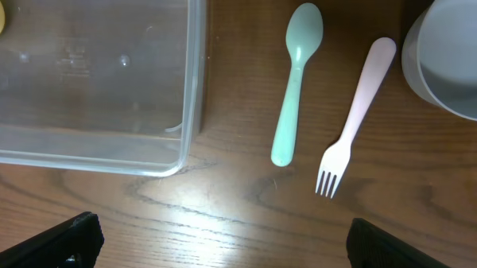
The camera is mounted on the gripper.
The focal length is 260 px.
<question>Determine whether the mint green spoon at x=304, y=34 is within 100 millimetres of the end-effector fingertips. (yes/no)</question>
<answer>no</answer>
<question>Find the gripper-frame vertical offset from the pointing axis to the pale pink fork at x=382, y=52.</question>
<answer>up 49 millimetres</answer>
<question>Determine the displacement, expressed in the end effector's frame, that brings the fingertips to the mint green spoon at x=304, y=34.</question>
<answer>right 78 millimetres / up 63 millimetres / forward 190 millimetres</answer>
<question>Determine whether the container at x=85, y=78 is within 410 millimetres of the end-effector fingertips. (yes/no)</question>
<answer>yes</answer>
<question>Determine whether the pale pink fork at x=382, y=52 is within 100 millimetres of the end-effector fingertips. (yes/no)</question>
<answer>no</answer>
